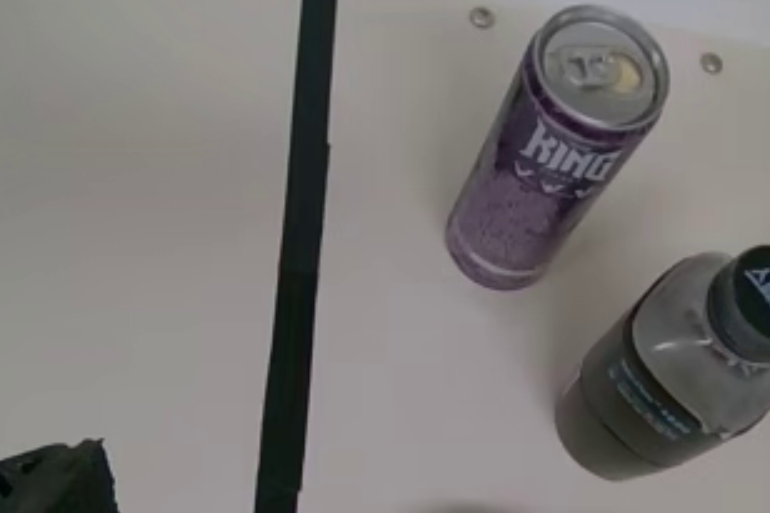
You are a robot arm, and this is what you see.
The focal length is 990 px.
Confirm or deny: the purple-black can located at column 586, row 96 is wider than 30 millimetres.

Yes

